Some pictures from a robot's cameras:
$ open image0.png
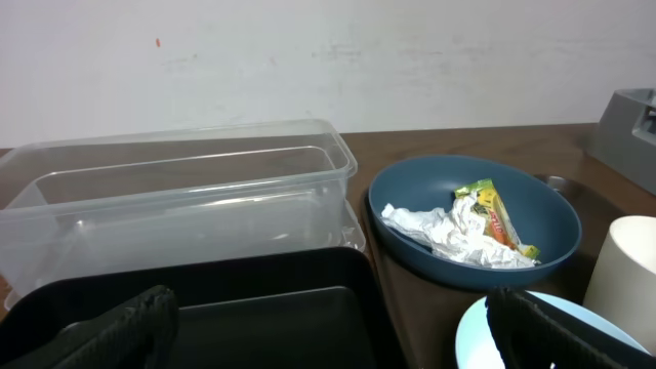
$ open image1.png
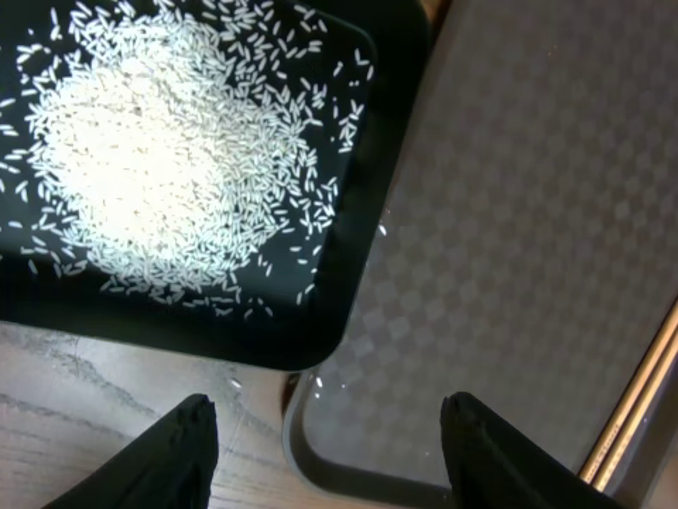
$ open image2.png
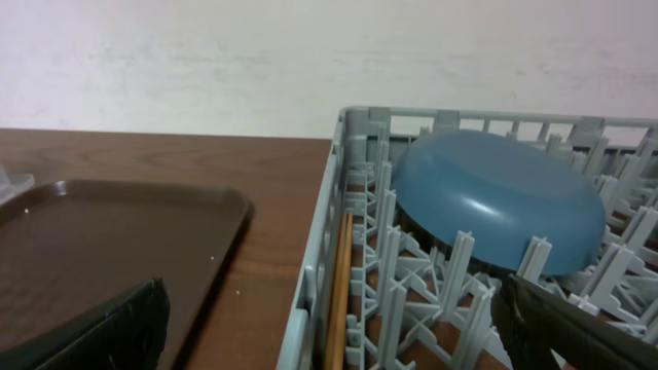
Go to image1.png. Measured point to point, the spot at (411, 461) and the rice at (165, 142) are 243 mm apart.
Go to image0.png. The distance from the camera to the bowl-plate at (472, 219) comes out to 339 mm.
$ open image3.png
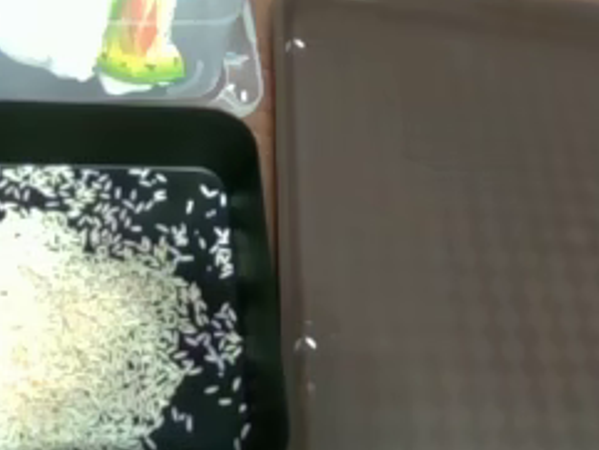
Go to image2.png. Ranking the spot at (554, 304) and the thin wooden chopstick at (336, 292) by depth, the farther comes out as the thin wooden chopstick at (336, 292).
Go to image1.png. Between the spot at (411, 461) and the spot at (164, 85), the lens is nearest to the spot at (164, 85).
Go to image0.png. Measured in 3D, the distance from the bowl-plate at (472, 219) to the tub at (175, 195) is 280 mm.
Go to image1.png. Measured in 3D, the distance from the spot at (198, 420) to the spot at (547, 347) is 289 mm.
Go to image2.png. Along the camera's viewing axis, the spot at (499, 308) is 95 mm out.
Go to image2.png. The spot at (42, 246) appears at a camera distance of 358 mm.
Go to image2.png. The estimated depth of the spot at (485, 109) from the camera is 564 mm.
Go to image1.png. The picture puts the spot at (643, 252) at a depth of 328 mm.
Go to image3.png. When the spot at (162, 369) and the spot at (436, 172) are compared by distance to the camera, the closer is the spot at (162, 369).
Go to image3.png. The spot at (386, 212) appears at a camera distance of 442 mm.
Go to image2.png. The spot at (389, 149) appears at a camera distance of 470 mm.
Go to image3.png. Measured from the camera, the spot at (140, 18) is 385 mm away.
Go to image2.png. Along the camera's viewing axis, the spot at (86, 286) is 311 mm out.
